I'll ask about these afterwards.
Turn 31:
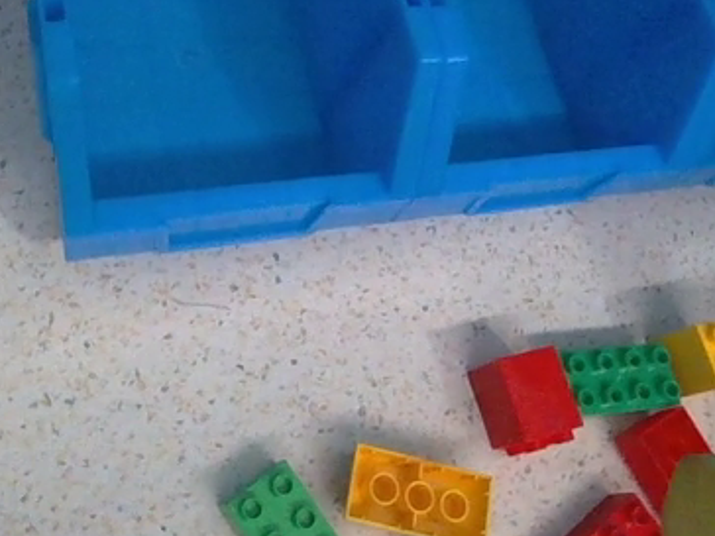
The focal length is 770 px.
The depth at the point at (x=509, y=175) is 36.4 cm.
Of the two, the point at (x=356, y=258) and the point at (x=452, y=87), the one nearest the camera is the point at (x=452, y=87).
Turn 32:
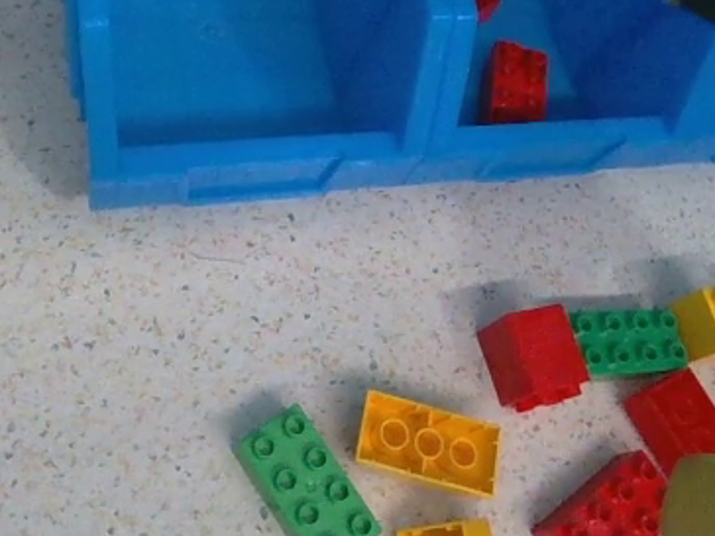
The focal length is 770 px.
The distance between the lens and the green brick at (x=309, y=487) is 32.3 cm.
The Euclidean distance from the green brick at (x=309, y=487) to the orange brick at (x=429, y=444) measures 6.0 cm.
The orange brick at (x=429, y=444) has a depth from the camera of 35.1 cm.
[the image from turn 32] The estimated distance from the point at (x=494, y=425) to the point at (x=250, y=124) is 19.1 cm.
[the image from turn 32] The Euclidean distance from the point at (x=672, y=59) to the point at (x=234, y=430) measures 28.6 cm.
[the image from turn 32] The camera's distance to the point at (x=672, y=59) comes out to 40.2 cm.
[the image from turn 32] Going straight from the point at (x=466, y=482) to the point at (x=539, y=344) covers 7.1 cm.
